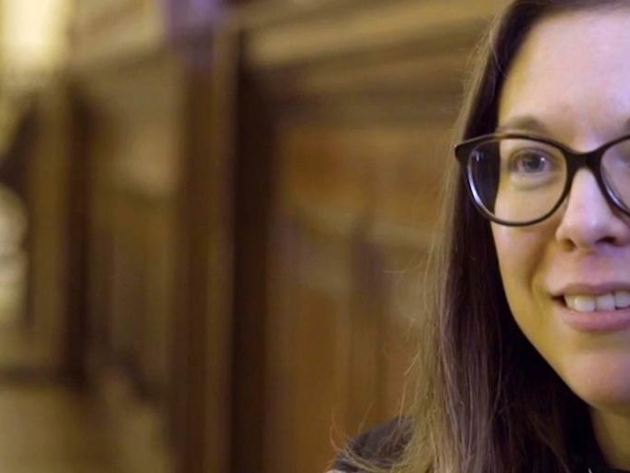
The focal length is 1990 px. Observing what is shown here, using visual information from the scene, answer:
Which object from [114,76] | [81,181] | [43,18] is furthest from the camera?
[43,18]

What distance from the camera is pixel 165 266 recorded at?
15.0 feet

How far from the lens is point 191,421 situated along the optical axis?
3.66 metres

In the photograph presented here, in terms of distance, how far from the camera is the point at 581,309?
3.50ft

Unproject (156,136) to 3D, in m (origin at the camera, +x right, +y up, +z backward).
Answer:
(-0.36, 0.23, -4.53)

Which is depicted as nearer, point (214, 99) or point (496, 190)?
point (496, 190)

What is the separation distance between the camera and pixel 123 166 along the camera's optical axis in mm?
5399

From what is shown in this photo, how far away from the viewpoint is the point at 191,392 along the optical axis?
3.69 meters

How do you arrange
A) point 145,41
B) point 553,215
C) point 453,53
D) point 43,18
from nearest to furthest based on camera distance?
point 553,215, point 453,53, point 145,41, point 43,18

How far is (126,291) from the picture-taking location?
219 inches

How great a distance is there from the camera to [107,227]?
238 inches

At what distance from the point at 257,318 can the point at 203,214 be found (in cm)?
37

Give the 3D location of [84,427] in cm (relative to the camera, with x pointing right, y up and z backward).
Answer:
(-65, -53, -559)

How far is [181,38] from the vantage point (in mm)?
3904

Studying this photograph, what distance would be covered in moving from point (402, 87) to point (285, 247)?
873mm

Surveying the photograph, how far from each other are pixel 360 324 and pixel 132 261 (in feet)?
8.97

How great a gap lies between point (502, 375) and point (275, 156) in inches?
85.7

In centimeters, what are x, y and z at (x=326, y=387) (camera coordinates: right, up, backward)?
(2, -22, -292)

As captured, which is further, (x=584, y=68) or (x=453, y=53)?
(x=453, y=53)

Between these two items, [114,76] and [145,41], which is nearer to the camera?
[145,41]

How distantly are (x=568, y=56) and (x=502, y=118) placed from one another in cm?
6

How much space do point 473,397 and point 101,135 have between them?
5116 millimetres

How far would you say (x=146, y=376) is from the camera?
501 cm
